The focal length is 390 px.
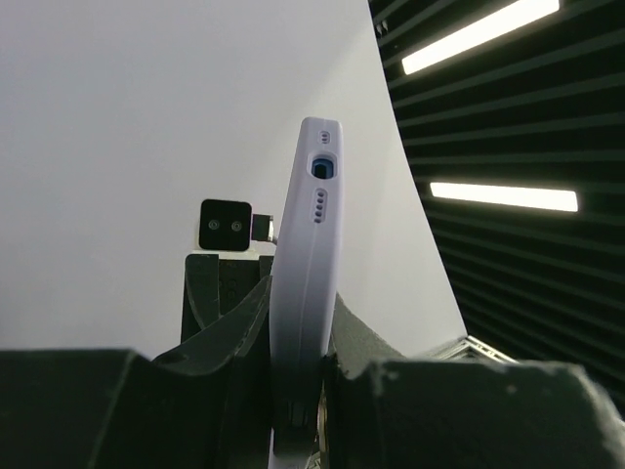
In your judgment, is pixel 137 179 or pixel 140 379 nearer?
pixel 140 379

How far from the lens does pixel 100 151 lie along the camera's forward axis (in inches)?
27.84

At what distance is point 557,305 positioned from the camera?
2.25m

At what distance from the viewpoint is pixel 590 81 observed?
1.62m

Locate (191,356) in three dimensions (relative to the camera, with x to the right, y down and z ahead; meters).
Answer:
(-0.022, 0.022, 0.072)

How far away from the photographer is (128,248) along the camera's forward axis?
748 mm

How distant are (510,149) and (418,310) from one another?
165.0 centimetres

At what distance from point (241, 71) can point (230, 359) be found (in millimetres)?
804

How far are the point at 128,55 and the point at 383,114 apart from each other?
21.54 inches

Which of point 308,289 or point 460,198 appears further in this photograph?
point 460,198

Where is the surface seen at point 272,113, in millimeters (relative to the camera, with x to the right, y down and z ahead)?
(-79, -264, 810)

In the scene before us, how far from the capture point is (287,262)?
0.289 ft

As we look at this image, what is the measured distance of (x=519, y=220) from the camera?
2.32 meters

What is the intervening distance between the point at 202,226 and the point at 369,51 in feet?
2.42

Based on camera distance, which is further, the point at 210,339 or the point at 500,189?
the point at 500,189

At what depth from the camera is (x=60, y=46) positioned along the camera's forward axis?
26.08 inches

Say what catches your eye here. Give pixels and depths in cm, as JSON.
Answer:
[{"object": "case", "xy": [308, 264], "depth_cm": 8.7}]

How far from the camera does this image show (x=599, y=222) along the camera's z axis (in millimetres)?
1866
